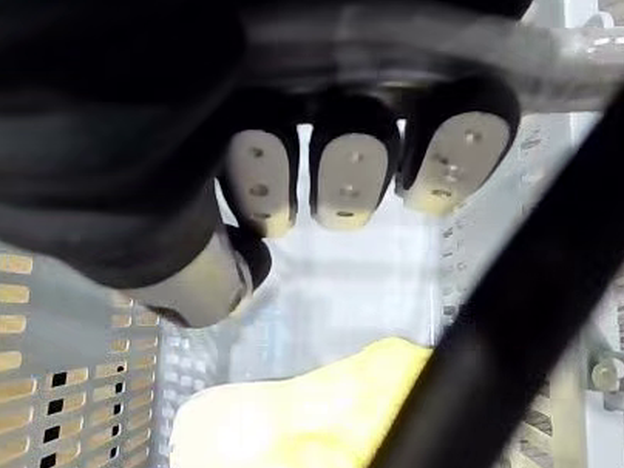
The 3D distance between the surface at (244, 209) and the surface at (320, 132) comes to 2.7cm.
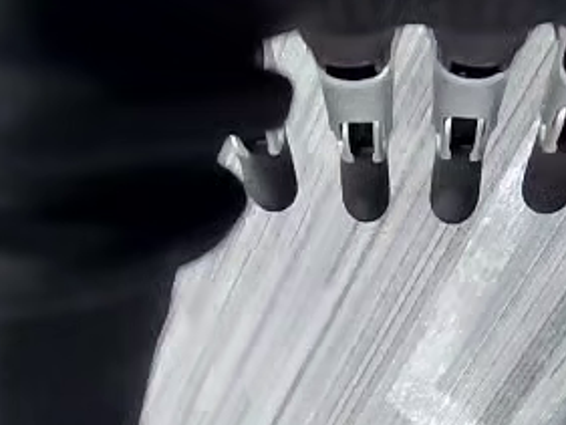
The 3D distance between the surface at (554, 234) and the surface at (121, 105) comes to 53.8cm.
